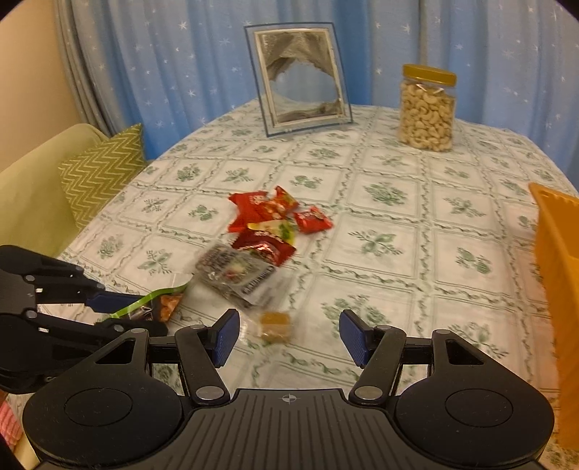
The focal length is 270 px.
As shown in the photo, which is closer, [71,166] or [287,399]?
[287,399]

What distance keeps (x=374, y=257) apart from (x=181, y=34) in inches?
36.56

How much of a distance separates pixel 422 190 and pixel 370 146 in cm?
14.0

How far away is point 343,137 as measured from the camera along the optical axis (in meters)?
0.436

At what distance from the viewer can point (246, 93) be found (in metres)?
0.764

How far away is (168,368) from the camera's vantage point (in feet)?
0.556

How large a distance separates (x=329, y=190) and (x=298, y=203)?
49 millimetres

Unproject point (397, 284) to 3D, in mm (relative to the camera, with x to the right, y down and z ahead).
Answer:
(90, 28, 210)

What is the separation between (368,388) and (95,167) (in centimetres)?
103.8

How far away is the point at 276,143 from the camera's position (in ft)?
1.453

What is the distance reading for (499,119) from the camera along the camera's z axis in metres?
0.495

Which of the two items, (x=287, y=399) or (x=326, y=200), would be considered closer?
(x=287, y=399)

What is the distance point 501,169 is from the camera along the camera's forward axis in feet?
1.077

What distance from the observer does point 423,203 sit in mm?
282

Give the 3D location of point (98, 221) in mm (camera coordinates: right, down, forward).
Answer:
(-293, -45, 346)

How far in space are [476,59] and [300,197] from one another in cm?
67.3

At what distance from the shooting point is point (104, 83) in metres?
0.830

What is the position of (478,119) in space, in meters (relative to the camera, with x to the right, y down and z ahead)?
(0.522, -0.357, 0.544)

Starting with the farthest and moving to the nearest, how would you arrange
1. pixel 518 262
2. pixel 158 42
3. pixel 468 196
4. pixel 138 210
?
pixel 158 42
pixel 138 210
pixel 468 196
pixel 518 262

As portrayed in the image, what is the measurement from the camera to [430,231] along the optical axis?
249mm

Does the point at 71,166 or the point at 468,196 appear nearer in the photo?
the point at 468,196

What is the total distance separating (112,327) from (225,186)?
0.844 ft

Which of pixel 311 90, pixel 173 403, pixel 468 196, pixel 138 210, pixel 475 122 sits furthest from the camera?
pixel 475 122
